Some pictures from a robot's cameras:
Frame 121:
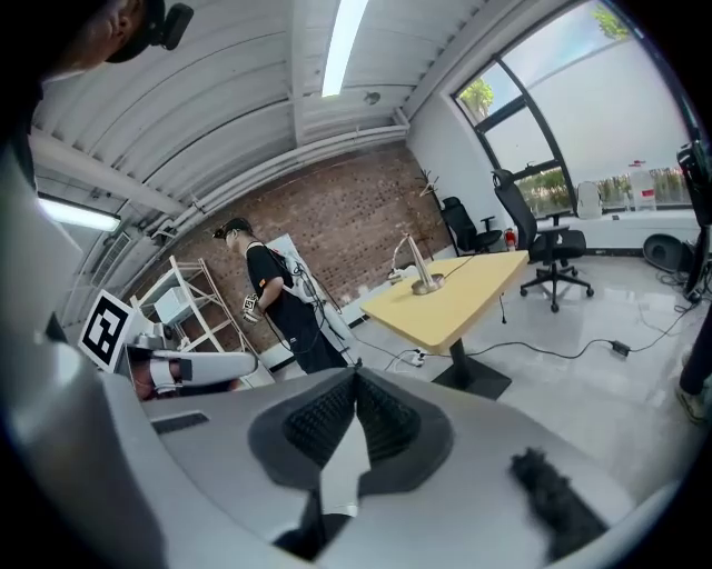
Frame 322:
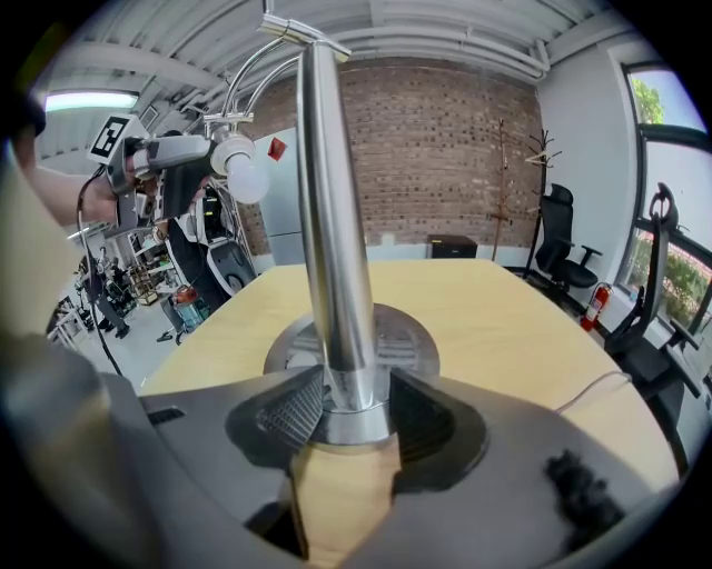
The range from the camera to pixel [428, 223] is 5.7 ft.
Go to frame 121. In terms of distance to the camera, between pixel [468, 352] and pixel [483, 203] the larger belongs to pixel [483, 203].
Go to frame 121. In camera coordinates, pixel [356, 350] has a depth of 6.2 ft.
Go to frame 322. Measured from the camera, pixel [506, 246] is 5.5 ft away.
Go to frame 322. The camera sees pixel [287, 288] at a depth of 1.1 ft.
